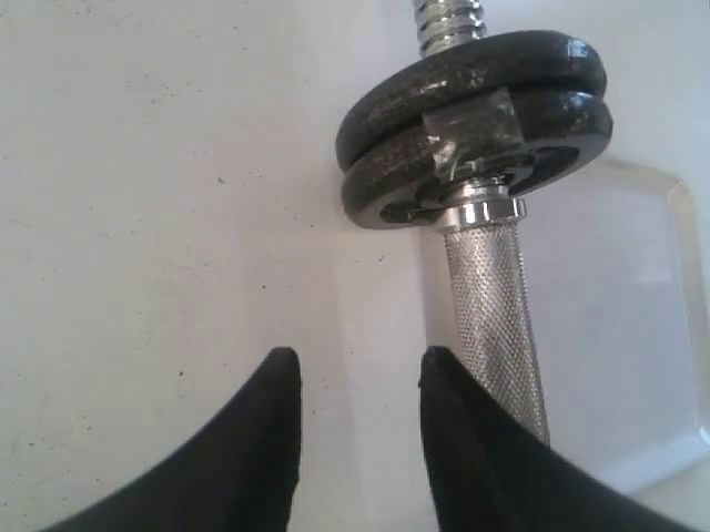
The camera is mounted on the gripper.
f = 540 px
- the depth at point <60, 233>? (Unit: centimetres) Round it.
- 15 centimetres
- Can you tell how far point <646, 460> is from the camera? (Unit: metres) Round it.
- 0.33 metres
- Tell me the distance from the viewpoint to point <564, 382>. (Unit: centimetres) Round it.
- 29 centimetres
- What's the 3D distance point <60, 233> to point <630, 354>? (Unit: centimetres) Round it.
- 33 centimetres
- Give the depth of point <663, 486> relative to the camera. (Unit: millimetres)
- 337 millimetres
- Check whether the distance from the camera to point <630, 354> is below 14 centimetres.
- no
